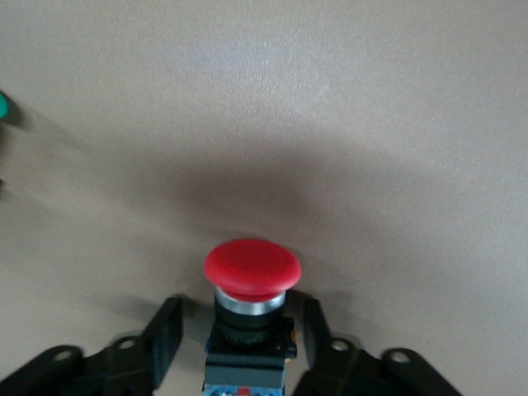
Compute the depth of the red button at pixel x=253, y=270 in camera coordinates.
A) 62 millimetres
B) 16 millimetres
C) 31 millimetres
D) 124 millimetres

D)

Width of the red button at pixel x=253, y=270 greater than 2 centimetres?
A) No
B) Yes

B)

